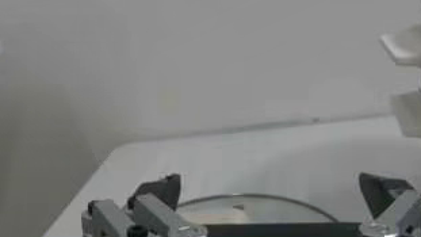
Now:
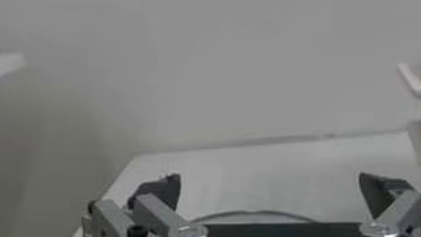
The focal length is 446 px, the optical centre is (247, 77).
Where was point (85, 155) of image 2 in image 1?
[67, 145]
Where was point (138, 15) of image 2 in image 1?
[118, 1]
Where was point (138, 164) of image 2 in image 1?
[122, 154]
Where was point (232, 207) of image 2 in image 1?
[215, 192]
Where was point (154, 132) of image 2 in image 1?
[137, 120]
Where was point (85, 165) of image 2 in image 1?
[67, 156]
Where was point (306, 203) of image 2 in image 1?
[291, 186]
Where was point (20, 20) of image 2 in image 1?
out of view
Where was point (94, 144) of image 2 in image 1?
[75, 134]
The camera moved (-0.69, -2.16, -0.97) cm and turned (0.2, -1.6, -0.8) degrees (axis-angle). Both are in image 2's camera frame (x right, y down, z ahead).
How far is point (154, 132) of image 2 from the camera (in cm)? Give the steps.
Match in image 1: (137, 120)
Lens distortion: small
Corrected for the turn = (137, 120) rotated by (-0.2, 1.6, 0.8) degrees = (149, 120)
Shift in y = 120 - 132 = -12 px
Pixels from centre = 120 - 77 = 43 px
Depth = (focal length * move down - pixels from centre * move ahead) / shift = (446 * (-2.16) - 43 * (-0.97)) / (-12) = (-963.36 - (-41.71)) / (-12) = -921.65 / (-12) = 76.8 cm
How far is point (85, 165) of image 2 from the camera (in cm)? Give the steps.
Match in image 1: (67, 156)
Lens distortion: small
Corrected for the turn = (67, 156) rotated by (-0.2, 1.6, 0.8) degrees = (80, 154)
Shift in y = 154 - 165 = -11 px
Pixels from centre = 154 - 77 = 77 px
Depth = (focal length * move down - pixels from centre * move ahead) / shift = (446 * (-2.16) - 77 * (-0.97)) / (-11) = (-963.36 - (-74.69)) / (-11) = -888.67 / (-11) = 80.8 cm
